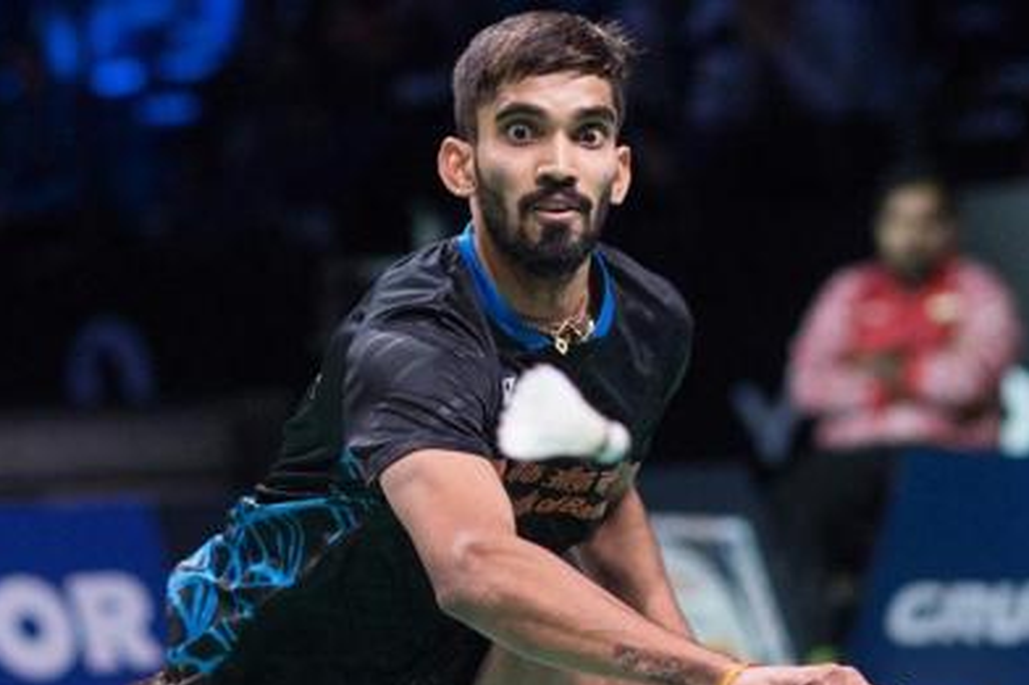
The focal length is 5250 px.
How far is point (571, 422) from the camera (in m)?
6.675
